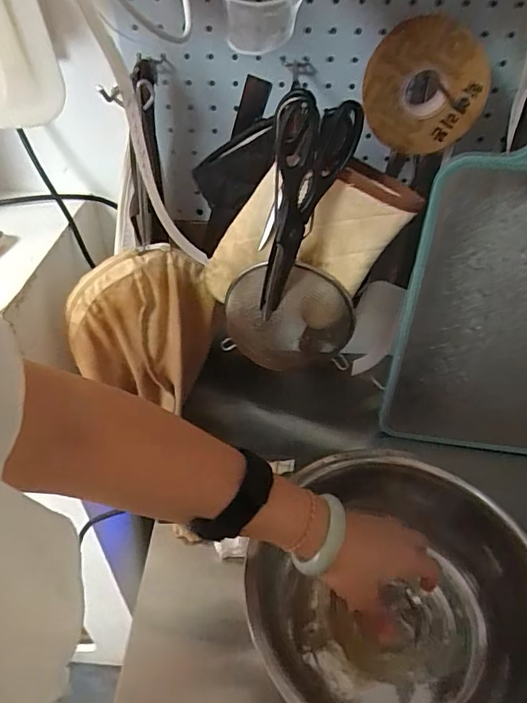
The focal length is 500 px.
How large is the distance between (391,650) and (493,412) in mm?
292

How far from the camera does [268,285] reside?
49.1cm

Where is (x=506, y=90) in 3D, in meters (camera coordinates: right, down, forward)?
(0.256, -0.275, 0.526)

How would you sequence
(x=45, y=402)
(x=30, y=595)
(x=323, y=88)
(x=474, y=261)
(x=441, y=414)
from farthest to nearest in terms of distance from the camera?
(x=441, y=414) → (x=323, y=88) → (x=474, y=261) → (x=45, y=402) → (x=30, y=595)

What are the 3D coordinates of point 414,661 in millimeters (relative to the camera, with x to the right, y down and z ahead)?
(134, 276, 444)

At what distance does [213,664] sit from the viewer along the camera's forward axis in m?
0.590

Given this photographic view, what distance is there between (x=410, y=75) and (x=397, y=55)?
24 millimetres

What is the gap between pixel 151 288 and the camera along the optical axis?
537 millimetres

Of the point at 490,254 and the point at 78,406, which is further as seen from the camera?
the point at 490,254

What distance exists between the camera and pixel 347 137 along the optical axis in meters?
0.427

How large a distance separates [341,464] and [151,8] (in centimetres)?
51.9

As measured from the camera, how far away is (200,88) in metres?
0.566

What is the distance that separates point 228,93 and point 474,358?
40.2 cm

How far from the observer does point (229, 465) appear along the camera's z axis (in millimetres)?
343

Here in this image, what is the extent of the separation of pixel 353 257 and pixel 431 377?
0.572 feet

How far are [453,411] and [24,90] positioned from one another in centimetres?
54.9

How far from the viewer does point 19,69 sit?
1.308 feet

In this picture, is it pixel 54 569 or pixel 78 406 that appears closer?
pixel 54 569

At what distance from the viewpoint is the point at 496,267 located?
469 mm

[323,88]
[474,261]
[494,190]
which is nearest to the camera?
[494,190]

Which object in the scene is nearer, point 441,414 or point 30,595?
point 30,595

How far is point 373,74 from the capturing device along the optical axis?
465 mm

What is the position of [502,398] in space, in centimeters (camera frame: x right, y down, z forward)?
(27.7, 5.5, 58.0)
